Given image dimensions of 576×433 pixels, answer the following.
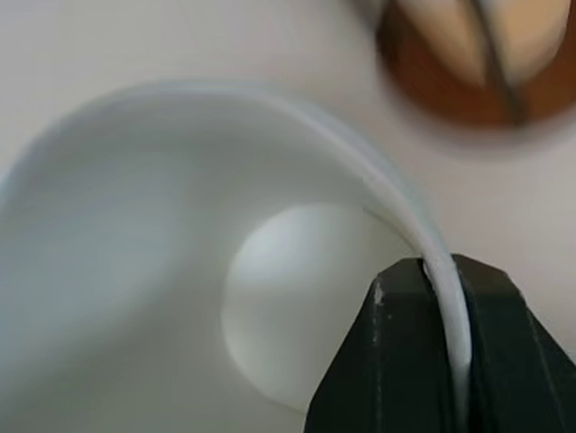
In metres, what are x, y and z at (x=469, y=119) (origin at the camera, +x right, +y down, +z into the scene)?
(0.070, -0.038, 0.235)

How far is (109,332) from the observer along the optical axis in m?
0.120

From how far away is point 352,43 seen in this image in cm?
27.2

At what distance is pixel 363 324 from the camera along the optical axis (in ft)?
0.230

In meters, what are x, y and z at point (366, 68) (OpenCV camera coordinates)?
(0.034, -0.064, 0.267)

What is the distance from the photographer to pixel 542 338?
6.6cm

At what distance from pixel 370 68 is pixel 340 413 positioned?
223mm

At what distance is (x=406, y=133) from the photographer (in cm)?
25.5

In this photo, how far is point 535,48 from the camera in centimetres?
21.4

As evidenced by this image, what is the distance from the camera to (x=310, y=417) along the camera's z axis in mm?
63

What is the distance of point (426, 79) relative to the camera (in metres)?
0.245

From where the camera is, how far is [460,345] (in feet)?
0.219

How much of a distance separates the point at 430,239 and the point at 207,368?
78mm

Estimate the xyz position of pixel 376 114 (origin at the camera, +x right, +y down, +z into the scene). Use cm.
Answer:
(3.8, -4.3, 26.2)

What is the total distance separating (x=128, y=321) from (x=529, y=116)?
168 mm

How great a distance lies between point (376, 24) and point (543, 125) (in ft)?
0.279
